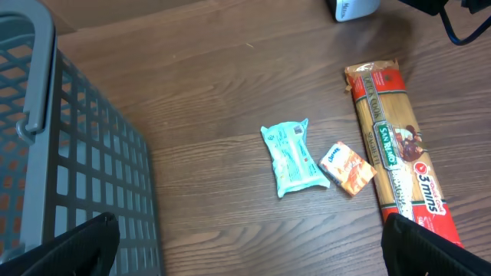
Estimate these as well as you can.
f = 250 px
Operator: how much further forward from the fingertips to the teal packet
Give it in cm.
Robot: 25.5 cm
Operator: The teal packet — left of the gripper or not?
Robot: no
